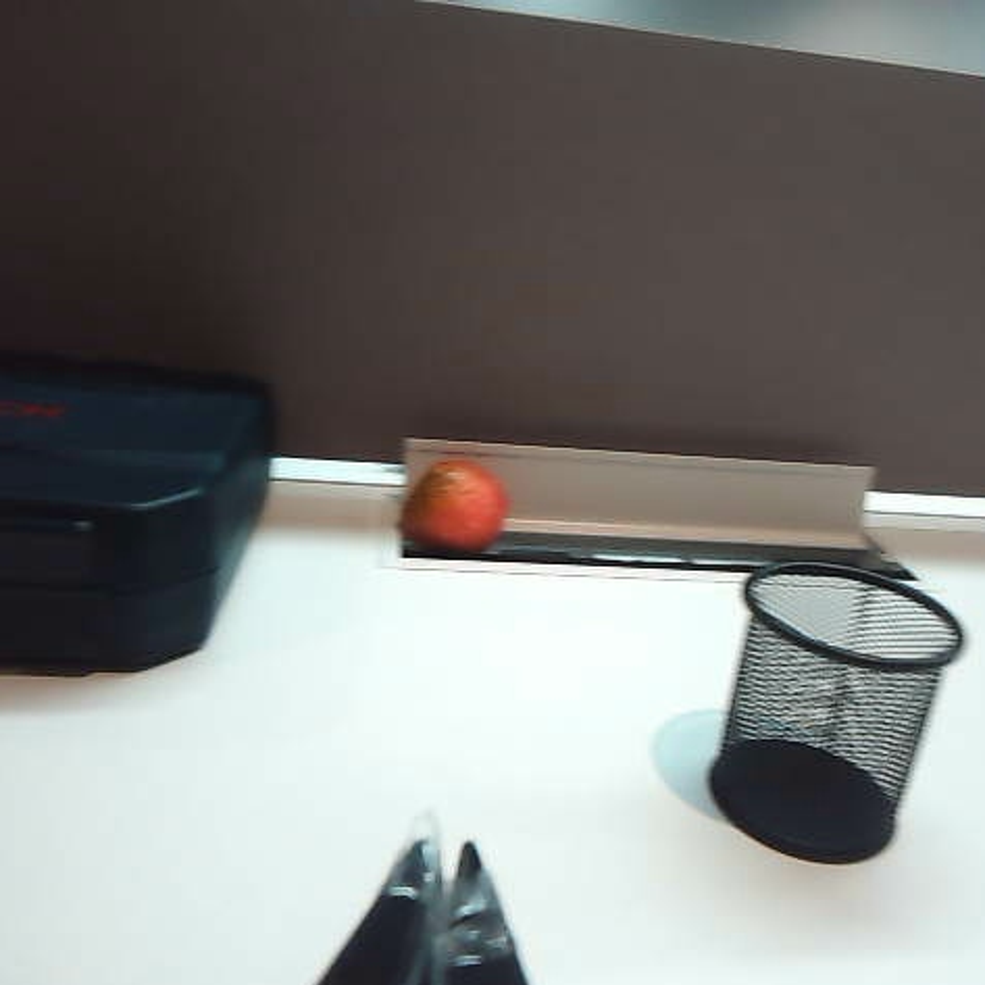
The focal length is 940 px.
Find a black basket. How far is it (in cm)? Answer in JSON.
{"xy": [813, 702], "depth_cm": 37.7}
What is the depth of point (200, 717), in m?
0.446
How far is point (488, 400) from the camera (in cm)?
72.8
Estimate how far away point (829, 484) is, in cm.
75.2
